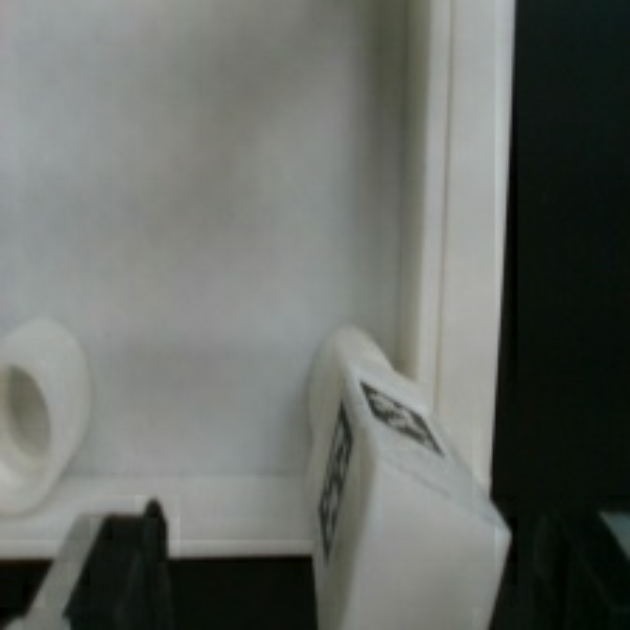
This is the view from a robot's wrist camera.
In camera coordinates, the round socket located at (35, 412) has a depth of 0.161 m.
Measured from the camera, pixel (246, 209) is 0.167 m away.
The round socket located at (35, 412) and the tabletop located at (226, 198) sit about 0.081 m from each other.
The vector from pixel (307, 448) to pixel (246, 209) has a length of 0.059 m.
